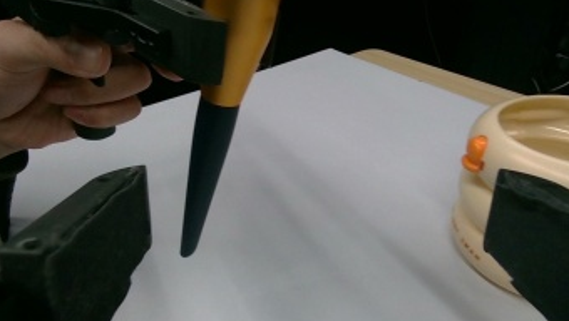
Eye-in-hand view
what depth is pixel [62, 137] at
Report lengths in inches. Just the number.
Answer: 9
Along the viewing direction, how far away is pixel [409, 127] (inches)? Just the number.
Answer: 16
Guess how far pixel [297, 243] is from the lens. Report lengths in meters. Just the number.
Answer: 0.28
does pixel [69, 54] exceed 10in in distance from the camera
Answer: no
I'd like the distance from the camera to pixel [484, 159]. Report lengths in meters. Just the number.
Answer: 0.20
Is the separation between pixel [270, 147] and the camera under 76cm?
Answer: yes
